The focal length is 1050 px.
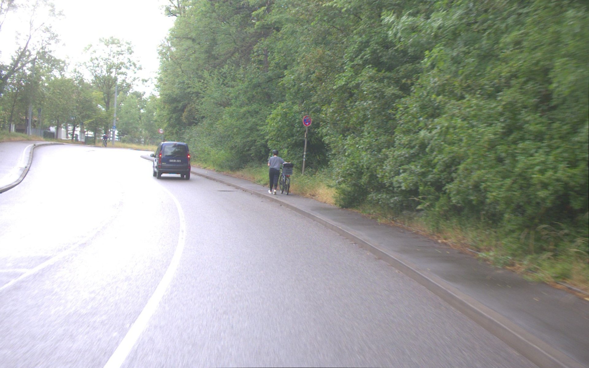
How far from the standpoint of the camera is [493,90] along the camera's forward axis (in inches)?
633

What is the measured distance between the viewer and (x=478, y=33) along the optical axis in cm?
1635

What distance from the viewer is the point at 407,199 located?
72.3 ft

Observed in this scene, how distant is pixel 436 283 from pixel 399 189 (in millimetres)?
10518

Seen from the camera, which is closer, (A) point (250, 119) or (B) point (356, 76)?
(B) point (356, 76)

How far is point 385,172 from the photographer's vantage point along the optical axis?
23.1 m

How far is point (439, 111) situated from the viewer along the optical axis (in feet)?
67.4

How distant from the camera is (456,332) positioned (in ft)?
30.7

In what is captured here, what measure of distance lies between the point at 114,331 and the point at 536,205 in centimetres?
781

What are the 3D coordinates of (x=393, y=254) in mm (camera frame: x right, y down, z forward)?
(1545, 1137, 16137)

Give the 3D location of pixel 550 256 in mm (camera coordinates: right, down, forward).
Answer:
(3352, 987, 13640)

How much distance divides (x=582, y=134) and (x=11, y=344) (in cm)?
819

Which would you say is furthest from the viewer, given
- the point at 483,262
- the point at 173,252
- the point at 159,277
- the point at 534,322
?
the point at 173,252

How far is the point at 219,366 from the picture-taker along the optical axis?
26.0 ft

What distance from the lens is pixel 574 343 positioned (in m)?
8.17

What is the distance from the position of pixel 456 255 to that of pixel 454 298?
414 cm

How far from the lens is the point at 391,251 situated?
16.5 meters

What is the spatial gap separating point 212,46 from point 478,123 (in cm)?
5274

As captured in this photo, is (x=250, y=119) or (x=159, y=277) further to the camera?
(x=250, y=119)

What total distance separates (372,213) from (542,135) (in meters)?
11.6

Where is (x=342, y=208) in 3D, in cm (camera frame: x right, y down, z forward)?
(131, 73, 2765)

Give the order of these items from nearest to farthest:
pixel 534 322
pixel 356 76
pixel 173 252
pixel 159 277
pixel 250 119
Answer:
pixel 534 322, pixel 159 277, pixel 173 252, pixel 356 76, pixel 250 119

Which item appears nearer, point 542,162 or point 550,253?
point 542,162
